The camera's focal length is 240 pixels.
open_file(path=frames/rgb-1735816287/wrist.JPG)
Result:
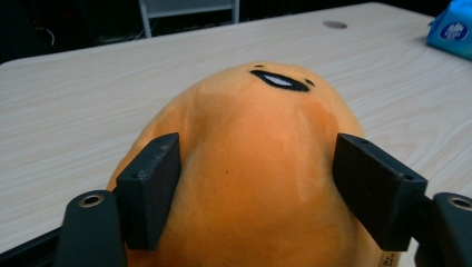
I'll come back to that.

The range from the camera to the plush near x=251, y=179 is 8.4 cm.
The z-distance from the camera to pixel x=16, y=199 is 17.4 cm.
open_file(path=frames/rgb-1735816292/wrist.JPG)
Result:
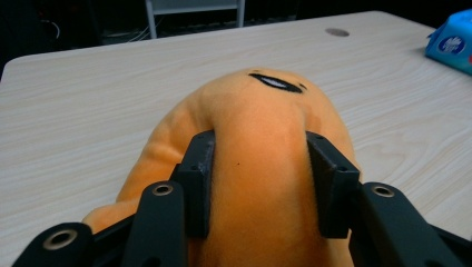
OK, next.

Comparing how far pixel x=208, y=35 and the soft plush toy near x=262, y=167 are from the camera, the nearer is the soft plush toy near x=262, y=167.
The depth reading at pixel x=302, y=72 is 35.4 cm.
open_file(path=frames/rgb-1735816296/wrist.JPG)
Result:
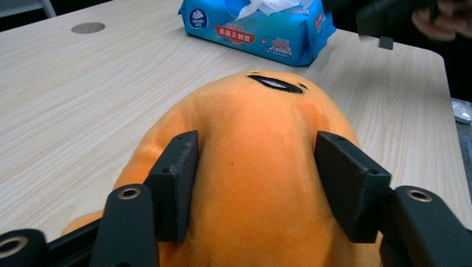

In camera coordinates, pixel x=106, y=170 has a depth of 19.2 cm.
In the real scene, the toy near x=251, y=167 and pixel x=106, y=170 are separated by 15.4 cm, point to point.
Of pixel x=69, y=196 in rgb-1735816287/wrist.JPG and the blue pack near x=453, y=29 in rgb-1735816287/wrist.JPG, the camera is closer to pixel x=69, y=196 in rgb-1735816287/wrist.JPG.
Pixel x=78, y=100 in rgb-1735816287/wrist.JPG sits 26.7 cm from the camera.
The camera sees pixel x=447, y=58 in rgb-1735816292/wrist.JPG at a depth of 39.6 cm.
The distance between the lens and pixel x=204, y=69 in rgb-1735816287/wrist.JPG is 32.7 cm.
